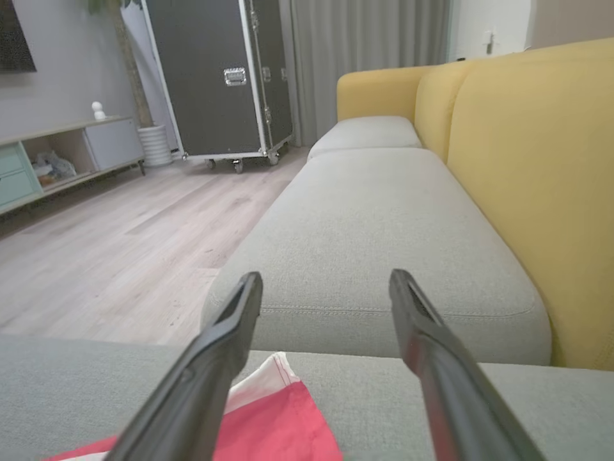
Query: Give the range difference of the spot at 288,148 relative to the spot at 503,331. Give it in metres.
Result: 2.94 meters
Query: Give the range difference of the spot at 125,18 relative to the spot at 9,287. Give it in metres.
Result: 1.65 meters
Query: Please give distance of the spot at 125,18 from the spot at 390,422. Give it in metres.
Result: 3.78 meters
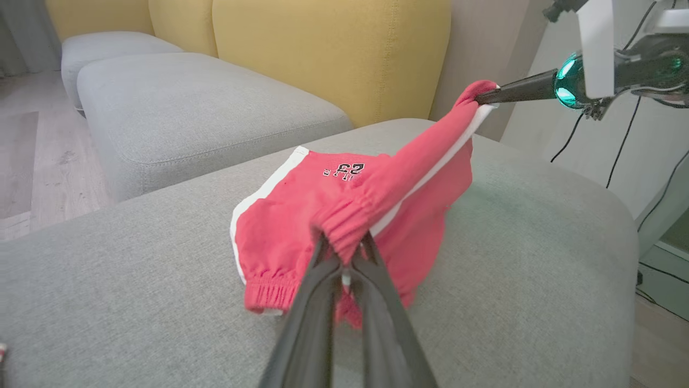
Query: Give the range difference of the spot at 410,124 relative to the spot at 632,305. Give it in metres.
Result: 0.37 meters
Query: Give the range difference of the spot at 170,47 relative to the spot at 620,139. Give it in metres.
Result: 0.64 meters
Query: Please give distance of the spot at 620,139 from the spot at 632,305. Give it in metres.
Result: 0.80 meters
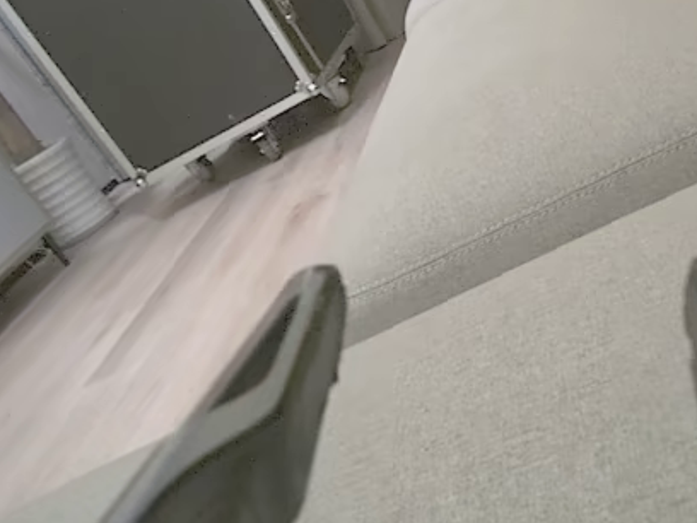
Query: Give the range difference of the spot at 204,296 relative to the spot at 573,282. Give it in metres.
Result: 1.64 meters
Query: Please give distance of the spot at 72,48 from the spot at 501,315. Give it in metres.
Result: 2.61 meters
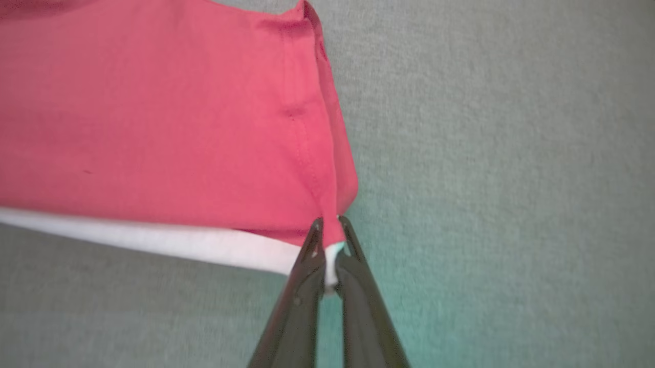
Query: Give the range difference of the spot at 555,89 relative to the spot at 475,280. Give it in metres.
Result: 0.03 meters
Query: Please give distance of the spot at 281,92 from the spot at 119,73. Give it in metres.
Result: 0.09 meters
